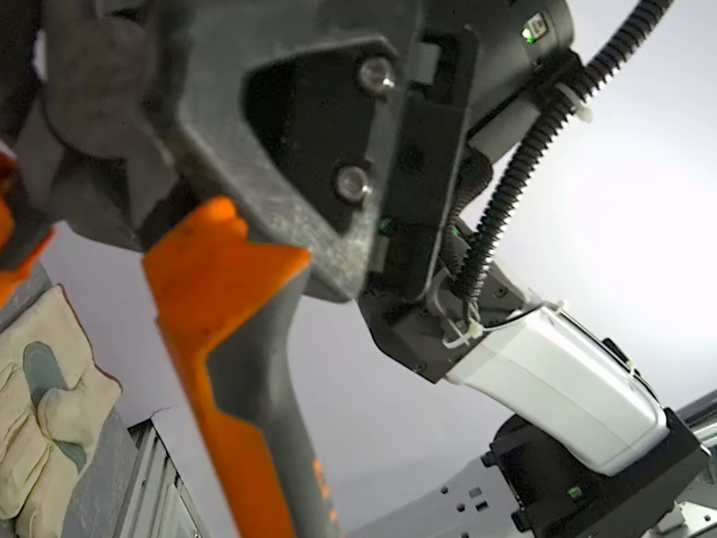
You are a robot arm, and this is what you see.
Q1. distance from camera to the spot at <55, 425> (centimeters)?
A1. 47.0 centimeters

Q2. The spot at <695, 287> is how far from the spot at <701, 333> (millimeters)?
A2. 61 millimeters

